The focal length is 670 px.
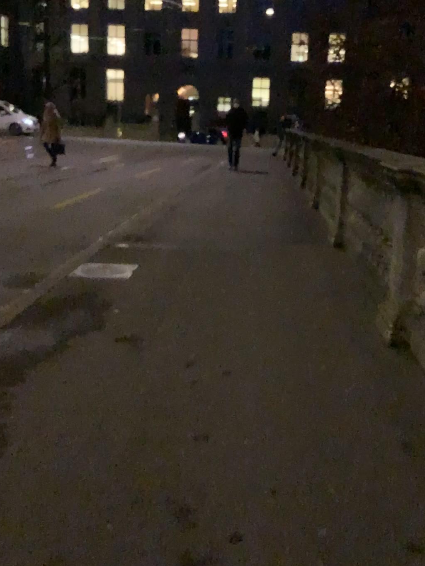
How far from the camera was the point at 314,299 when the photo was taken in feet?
16.2

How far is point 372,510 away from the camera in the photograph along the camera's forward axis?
7.52 ft

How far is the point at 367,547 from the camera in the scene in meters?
2.10

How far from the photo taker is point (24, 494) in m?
2.42

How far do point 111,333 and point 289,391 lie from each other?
134 centimetres

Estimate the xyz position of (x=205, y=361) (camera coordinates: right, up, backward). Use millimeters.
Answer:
(-39, -429, -3696)

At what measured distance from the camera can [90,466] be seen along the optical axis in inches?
102

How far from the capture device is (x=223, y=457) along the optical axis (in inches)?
105

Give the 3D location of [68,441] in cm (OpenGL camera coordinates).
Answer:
(-59, -65, -279)

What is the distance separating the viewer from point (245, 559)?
2054mm

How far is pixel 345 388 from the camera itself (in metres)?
3.29

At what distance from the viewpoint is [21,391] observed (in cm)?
330

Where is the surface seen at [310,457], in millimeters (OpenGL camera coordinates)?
(388, -686, -2649)

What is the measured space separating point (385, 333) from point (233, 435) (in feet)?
4.95
